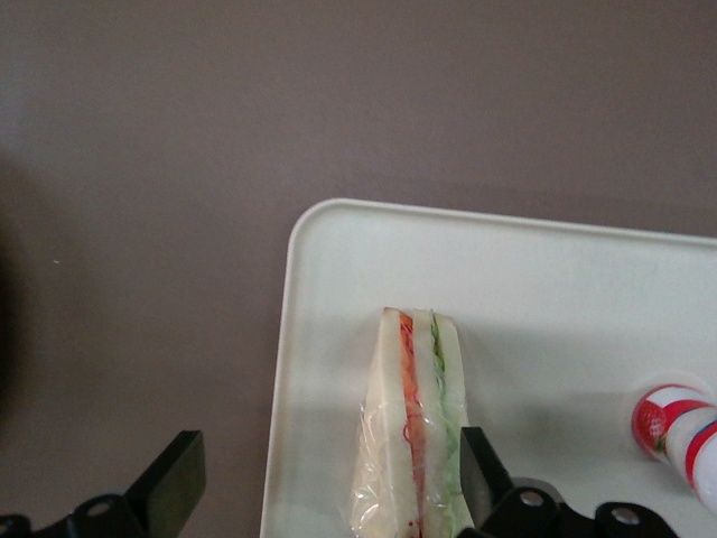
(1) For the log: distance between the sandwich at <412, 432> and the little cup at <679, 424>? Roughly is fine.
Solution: 0.15 m
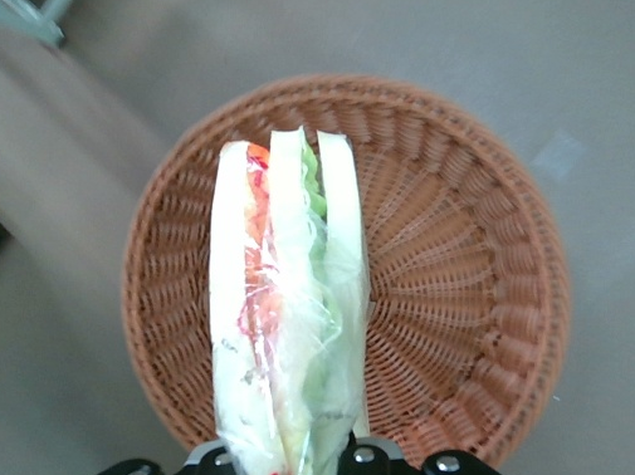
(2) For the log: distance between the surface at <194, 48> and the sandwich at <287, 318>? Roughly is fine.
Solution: 0.31 m
